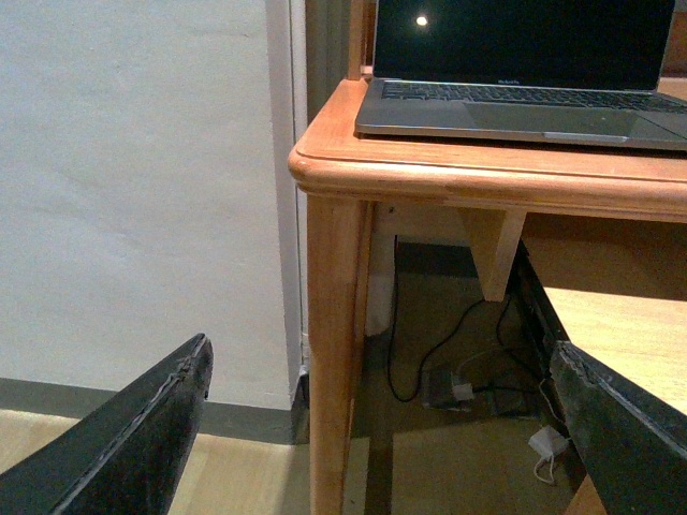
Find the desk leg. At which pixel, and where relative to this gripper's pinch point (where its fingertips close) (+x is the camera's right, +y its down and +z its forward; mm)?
(332,354), offset (-18, 59, 276)

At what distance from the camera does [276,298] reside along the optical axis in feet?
2.411

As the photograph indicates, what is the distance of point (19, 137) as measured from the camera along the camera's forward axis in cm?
61.5

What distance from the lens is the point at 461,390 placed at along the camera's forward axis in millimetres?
1114

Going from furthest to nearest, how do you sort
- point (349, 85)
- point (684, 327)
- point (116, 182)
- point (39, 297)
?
point (39, 297), point (116, 182), point (349, 85), point (684, 327)

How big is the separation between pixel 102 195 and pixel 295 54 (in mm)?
363

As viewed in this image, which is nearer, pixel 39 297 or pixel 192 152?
pixel 192 152

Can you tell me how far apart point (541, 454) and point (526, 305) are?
833 mm

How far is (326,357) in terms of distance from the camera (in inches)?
14.94

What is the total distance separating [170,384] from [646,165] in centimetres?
31.9

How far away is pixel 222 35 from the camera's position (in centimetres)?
52.3

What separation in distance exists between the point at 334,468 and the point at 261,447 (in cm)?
52.8

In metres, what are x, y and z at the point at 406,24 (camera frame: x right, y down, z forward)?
(0.072, -0.271, 0.482)

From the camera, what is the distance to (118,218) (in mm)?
674

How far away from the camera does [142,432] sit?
71 millimetres

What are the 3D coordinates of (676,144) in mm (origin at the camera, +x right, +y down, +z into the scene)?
(229, -82, 291)

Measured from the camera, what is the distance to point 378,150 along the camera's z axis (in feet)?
0.954

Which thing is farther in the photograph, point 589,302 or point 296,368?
point 296,368
